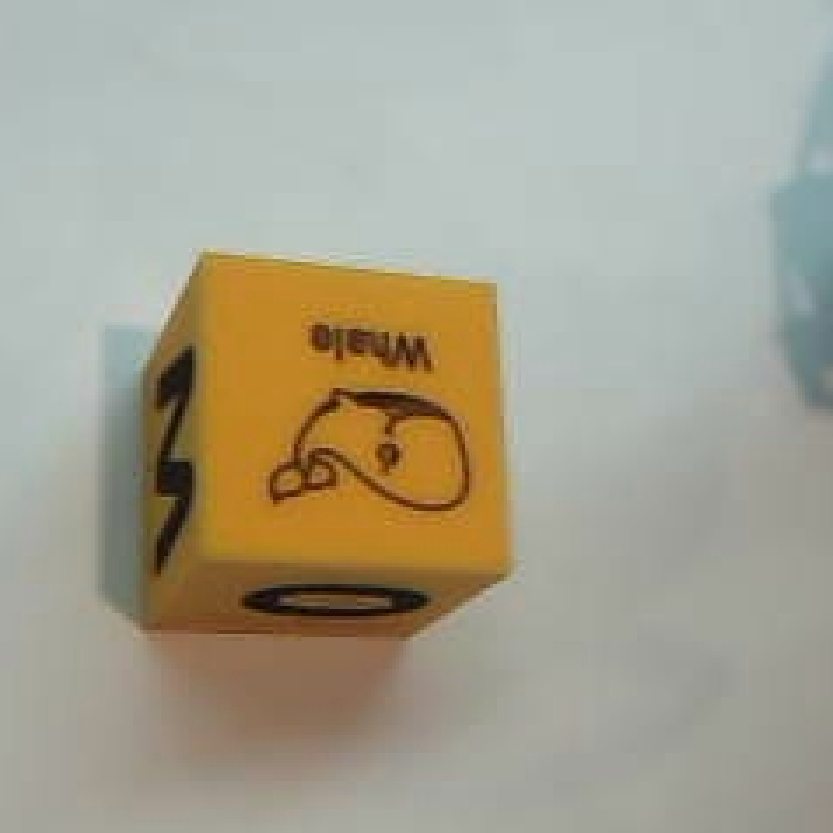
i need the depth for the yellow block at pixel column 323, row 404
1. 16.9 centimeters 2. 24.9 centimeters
2
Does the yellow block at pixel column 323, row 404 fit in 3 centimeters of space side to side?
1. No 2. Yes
1
